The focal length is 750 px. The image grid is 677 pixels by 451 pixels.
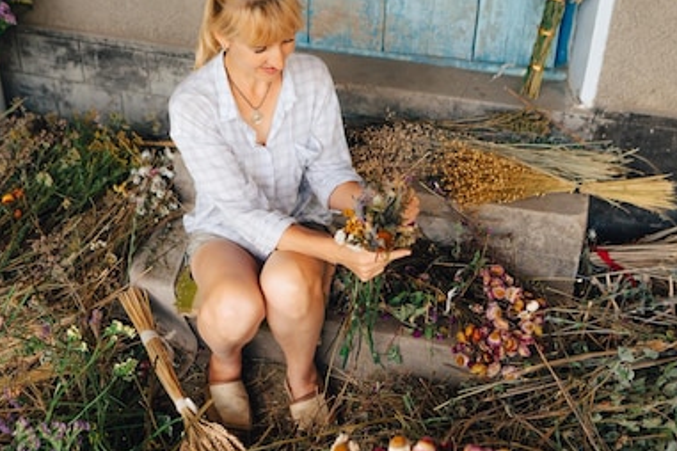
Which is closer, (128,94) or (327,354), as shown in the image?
(327,354)

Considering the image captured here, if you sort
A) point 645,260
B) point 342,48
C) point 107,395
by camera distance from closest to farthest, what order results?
point 107,395 < point 645,260 < point 342,48

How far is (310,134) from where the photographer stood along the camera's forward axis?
97.8 inches

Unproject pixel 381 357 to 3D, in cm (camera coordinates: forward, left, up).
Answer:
(262, -15, -46)

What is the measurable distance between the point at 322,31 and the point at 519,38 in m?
0.90

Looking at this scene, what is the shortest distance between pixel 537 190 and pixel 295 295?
1032 mm

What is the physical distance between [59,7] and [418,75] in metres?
1.76

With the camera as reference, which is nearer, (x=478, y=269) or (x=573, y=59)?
(x=478, y=269)

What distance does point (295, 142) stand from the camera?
248 cm

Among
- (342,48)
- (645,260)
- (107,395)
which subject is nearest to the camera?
(107,395)

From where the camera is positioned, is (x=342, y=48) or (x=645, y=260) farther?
(x=342, y=48)

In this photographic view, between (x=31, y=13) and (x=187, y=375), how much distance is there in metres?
2.02

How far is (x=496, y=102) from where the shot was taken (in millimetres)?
3060

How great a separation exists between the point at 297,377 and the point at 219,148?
2.65 ft

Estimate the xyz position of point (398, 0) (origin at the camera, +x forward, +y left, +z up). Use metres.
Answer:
(3.32, -0.27, 1.02)

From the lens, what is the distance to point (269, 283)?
2.28 m

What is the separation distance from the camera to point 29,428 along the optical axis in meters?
2.24

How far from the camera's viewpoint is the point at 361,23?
3.41 m

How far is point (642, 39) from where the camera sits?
9.14 feet

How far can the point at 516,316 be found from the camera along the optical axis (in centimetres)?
253

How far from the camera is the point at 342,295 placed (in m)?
2.67

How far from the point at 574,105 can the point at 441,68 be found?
0.66m

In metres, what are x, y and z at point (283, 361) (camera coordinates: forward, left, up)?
(2.78, 0.20, -0.50)
